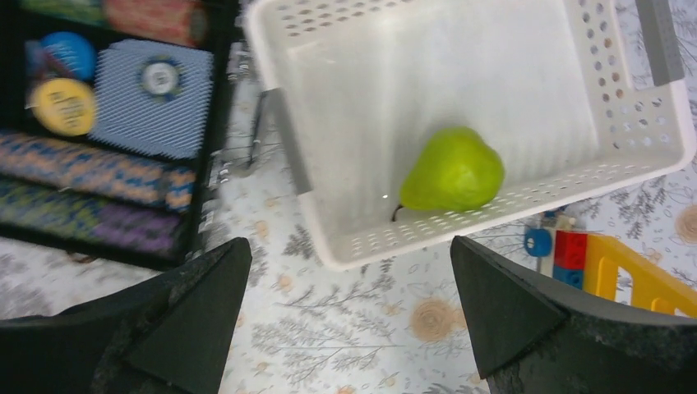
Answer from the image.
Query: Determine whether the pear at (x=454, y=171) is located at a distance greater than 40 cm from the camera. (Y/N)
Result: N
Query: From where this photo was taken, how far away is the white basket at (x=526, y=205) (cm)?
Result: ~27.5 cm
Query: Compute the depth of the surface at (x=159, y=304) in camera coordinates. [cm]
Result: ~8.2 cm
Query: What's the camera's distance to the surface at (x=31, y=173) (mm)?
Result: ~302 mm
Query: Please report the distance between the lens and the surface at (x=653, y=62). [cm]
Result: ~26.7 cm
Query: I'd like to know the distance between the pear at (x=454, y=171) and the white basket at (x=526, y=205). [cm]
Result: ~6.2 cm
